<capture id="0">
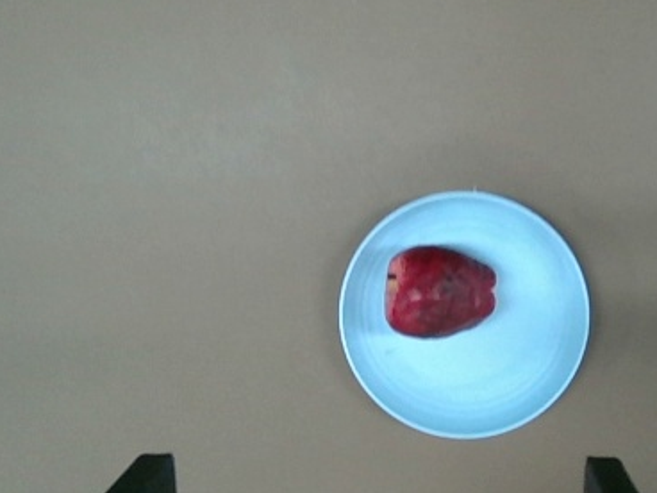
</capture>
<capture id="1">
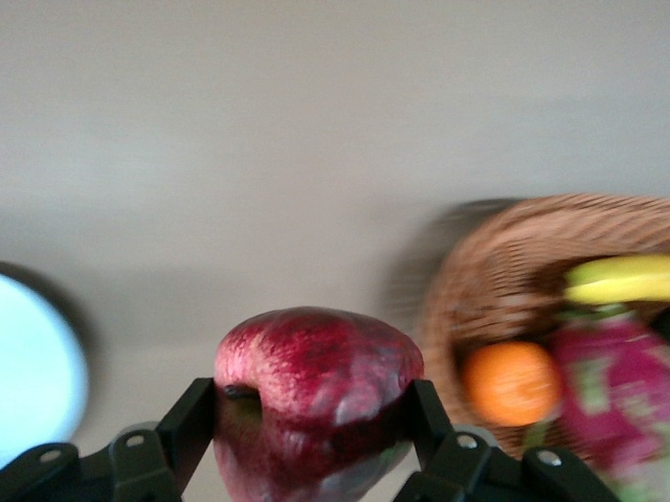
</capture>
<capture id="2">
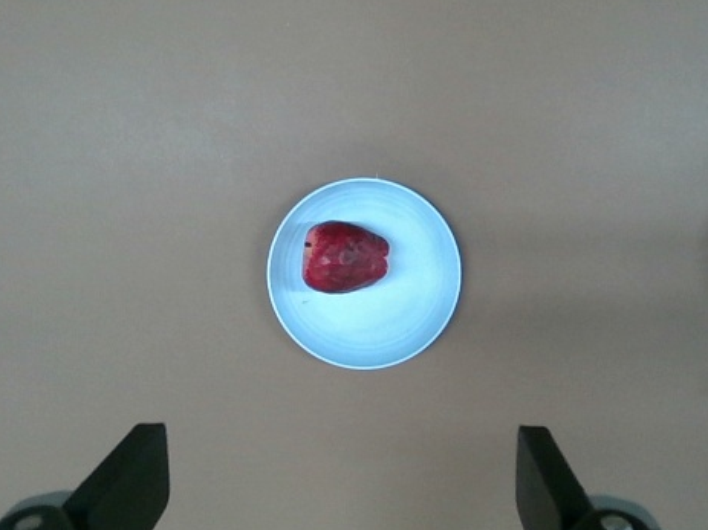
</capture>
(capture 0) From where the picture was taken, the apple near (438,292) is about 19.8 inches away.
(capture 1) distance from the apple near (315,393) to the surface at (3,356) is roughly 14.6 inches
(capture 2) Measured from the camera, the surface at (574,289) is 24.6 inches away.
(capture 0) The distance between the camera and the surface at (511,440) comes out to 22.3 inches.
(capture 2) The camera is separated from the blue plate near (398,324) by 24.7 inches.
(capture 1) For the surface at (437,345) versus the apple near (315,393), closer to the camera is the apple near (315,393).
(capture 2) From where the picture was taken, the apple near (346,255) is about 22.3 inches away.
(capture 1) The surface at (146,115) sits 13.5 inches from the camera.
